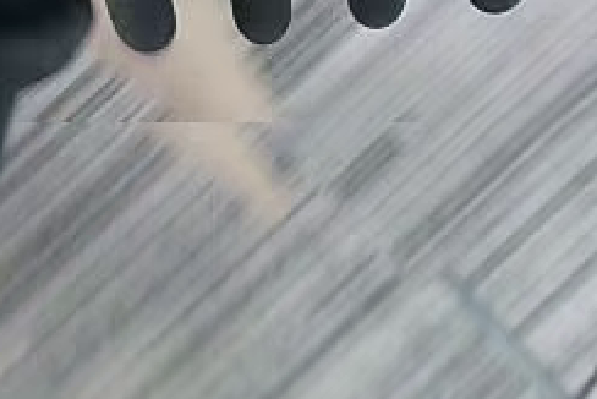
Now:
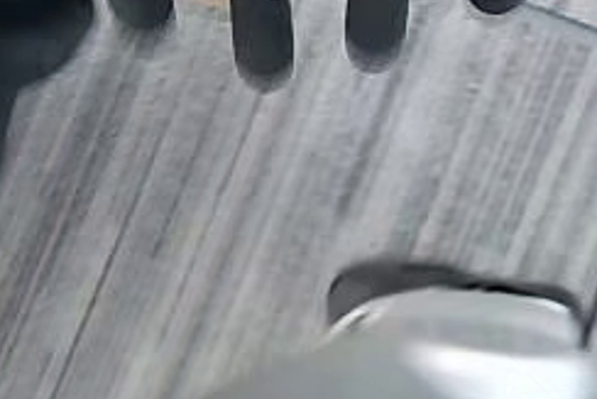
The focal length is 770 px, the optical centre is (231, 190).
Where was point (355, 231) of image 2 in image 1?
out of view
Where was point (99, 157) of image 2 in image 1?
[42, 272]
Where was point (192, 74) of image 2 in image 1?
[162, 235]
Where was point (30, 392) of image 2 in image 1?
out of view
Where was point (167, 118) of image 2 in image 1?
[121, 265]
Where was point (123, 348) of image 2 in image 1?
out of view
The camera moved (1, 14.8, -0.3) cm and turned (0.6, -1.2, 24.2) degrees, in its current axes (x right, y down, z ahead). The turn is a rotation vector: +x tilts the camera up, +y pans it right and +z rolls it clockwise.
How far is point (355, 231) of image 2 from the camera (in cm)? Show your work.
Same point in image 1: out of view, so can't triangulate
Depth by eye ≈ 58.6 cm
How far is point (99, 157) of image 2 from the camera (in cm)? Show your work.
Same point in image 1: (42, 272)
Lens distortion: small
Corrected for the turn = (42, 272) rotated by (-0.6, 1.2, -24.2) degrees = (110, 346)
Shift in y = 346 − 157 = 189 px
Pixels from centre = 346 − 190 = 156 px
Depth = (focal length × move down − pixels from centre × move ahead) / shift = (770 × 14.8 − 156 × (-0.3)) / 189 = (11396 − (-46.8)) / 189 = 11442.8 / 189 = 60.5 cm
